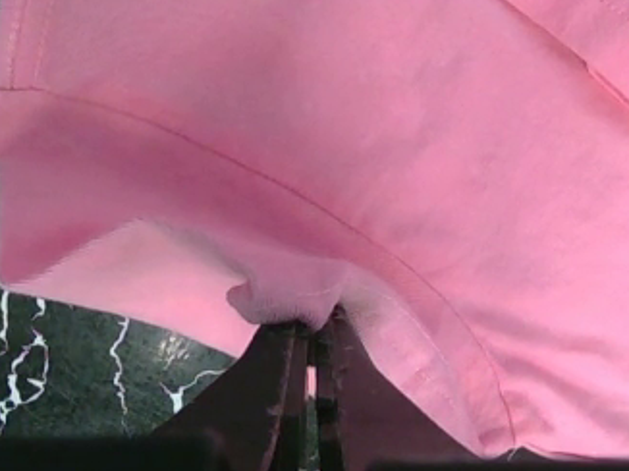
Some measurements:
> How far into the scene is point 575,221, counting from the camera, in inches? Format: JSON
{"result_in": 9.8}
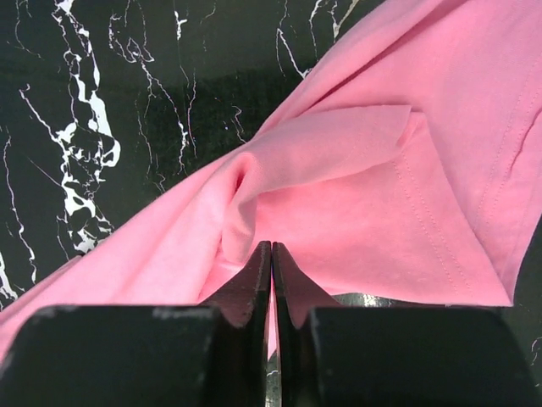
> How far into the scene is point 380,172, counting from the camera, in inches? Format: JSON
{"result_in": 7.2}
